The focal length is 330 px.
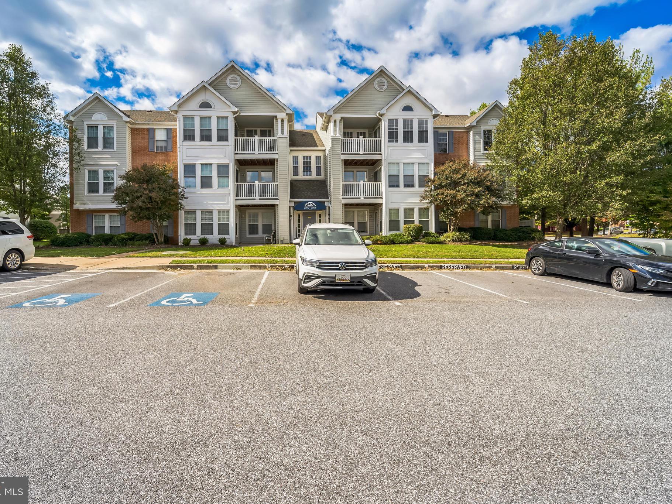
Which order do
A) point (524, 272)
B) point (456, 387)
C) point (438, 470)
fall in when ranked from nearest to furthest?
point (438, 470) → point (456, 387) → point (524, 272)

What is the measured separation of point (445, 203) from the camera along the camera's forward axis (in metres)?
23.0

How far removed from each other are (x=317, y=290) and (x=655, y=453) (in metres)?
7.18

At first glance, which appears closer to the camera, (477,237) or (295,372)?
(295,372)

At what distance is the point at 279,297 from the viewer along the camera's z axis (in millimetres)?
8202

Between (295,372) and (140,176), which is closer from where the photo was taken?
(295,372)

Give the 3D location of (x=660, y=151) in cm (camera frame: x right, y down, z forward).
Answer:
(2250, -702, 2367)

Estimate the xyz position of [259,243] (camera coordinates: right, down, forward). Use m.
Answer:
(-6.22, -0.73, 26.24)

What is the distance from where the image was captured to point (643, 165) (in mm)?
21682

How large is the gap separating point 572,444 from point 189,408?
329 cm

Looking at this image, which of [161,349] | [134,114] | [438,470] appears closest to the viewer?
[438,470]

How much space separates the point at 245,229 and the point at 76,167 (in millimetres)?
12766

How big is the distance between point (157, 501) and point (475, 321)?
18.8 feet

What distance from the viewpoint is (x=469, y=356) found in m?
4.56

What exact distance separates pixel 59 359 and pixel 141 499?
10.6ft

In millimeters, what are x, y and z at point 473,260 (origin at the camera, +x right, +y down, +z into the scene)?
(6229, 366, 15228)

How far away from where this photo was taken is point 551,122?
2167 centimetres

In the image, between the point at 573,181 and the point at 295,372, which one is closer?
the point at 295,372

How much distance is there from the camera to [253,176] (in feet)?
87.2

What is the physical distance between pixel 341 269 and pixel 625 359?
5.26 m

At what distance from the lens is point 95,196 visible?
23673 mm

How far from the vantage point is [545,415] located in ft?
10.1

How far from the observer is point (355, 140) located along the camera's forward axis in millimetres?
24816
